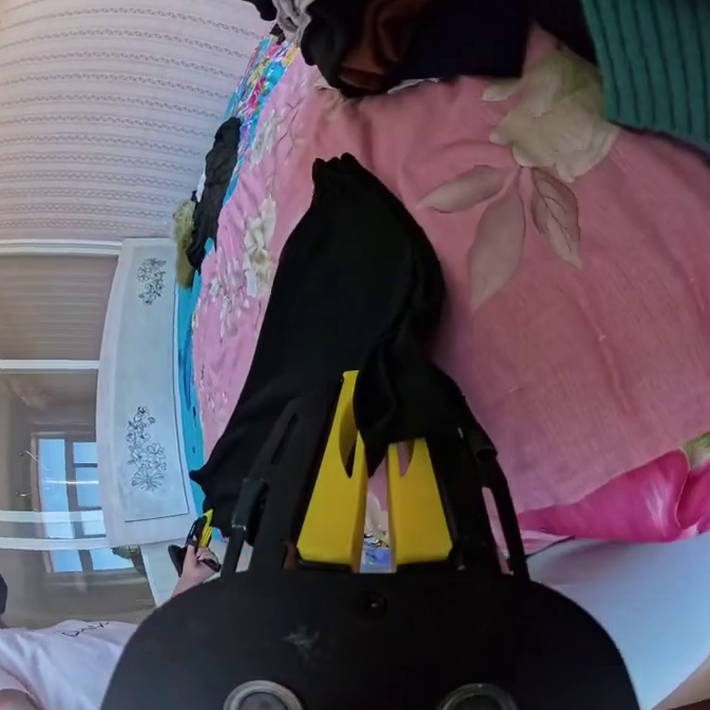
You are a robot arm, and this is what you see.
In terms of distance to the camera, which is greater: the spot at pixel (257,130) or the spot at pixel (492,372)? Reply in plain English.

Checking the spot at pixel (257,130) against the spot at pixel (492,372), the farther from the camera turns out to be the spot at pixel (257,130).

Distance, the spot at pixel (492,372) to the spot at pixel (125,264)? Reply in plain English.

The real-world distance between the spot at pixel (492,372) and the spot at pixel (125,264) is approximately 233.4 cm.

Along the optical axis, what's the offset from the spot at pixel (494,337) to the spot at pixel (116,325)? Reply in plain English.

The camera's distance to the spot at pixel (116,325) is greater than its distance to the spot at pixel (494,337) by 133.0 cm.

